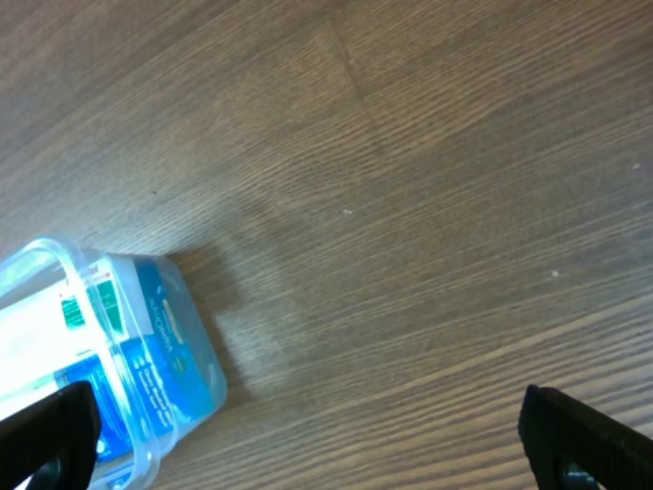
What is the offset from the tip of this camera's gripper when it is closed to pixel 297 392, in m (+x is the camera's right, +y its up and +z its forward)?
(-0.017, -0.060, 0.186)

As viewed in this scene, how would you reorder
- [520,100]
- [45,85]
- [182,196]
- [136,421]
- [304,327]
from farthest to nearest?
1. [45,85]
2. [182,196]
3. [304,327]
4. [520,100]
5. [136,421]

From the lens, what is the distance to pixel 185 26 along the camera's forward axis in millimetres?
306

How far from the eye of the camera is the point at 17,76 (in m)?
0.35

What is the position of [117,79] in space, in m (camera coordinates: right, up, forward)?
(-0.154, 0.122, 0.321)

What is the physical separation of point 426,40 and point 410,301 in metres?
0.15

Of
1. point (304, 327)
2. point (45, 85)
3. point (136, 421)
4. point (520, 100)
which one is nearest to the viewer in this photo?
point (136, 421)

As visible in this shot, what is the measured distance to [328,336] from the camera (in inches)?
10.86

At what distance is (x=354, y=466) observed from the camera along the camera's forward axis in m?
0.27

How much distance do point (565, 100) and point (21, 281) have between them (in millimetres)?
309

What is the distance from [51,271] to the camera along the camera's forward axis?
22.1 centimetres

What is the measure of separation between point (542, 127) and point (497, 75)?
3.9 cm

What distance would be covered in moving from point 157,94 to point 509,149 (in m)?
0.24

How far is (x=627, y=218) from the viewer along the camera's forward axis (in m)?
0.23

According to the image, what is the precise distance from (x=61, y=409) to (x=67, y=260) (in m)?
0.15

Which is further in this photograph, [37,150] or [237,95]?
[37,150]

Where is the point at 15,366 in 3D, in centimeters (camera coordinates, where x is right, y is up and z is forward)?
(-18.3, -7.2, 25.5)

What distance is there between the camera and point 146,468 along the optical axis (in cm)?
21.1

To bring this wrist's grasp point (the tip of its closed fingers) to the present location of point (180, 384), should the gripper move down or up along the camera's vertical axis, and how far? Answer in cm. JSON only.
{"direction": "down", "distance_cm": 4.4}

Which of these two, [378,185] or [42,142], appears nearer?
[378,185]

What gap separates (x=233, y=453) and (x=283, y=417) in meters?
0.05

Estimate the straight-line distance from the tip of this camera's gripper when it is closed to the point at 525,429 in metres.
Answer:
0.04

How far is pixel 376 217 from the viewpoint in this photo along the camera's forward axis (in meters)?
0.27

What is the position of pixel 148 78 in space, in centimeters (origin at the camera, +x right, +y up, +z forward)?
(-12.8, 12.0, 31.4)

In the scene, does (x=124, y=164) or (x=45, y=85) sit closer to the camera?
(x=124, y=164)

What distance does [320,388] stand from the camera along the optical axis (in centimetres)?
27.7

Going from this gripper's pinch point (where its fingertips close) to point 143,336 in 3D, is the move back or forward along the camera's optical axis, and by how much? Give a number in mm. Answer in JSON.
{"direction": "forward", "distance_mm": 145}
